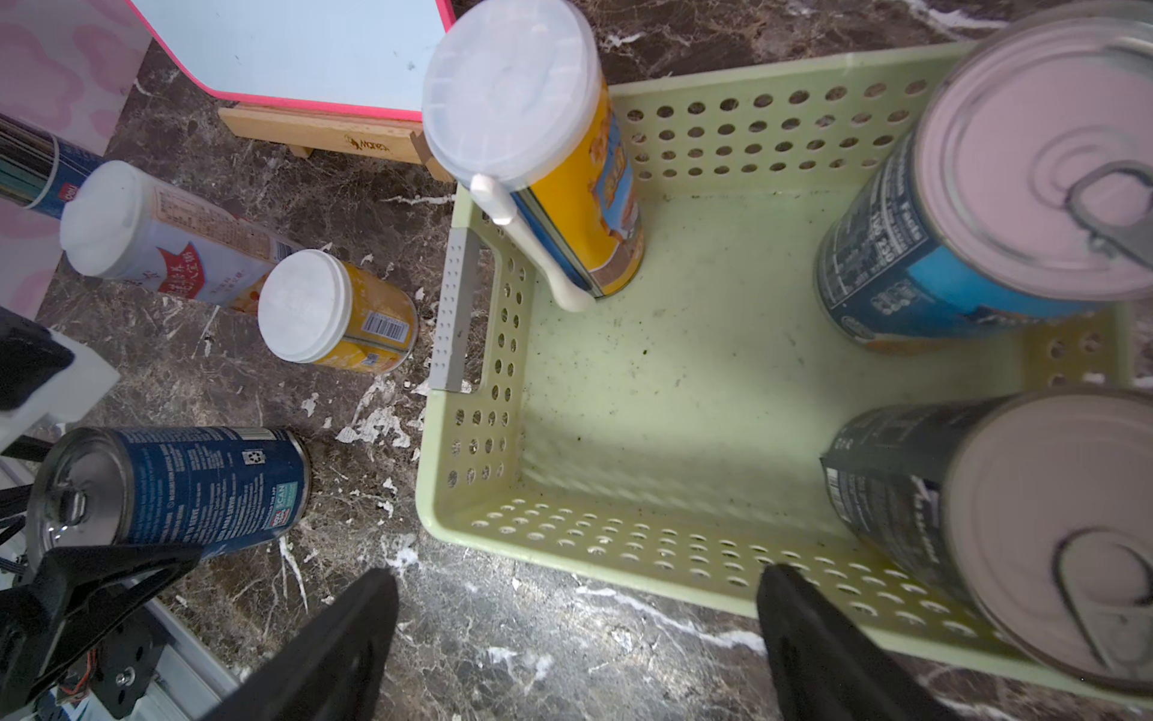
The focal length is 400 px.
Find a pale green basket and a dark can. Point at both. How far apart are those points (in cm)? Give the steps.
Pale green basket: at (622, 461), depth ≈ 25.2 cm
Dark can: at (206, 486), depth ≈ 24.4 cm
Offset across the image ≈ 25.4 cm
Depth offset = 25.2 − 24.4 = 0.8 cm
Straight-line distance = √(offset across the image² + depth offset²) = √(25.4² + 0.8²) = 25.4 cm
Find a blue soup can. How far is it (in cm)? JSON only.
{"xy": [994, 231], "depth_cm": 12.2}
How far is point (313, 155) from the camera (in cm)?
36.5
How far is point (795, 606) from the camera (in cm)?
7.8
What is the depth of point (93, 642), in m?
0.206
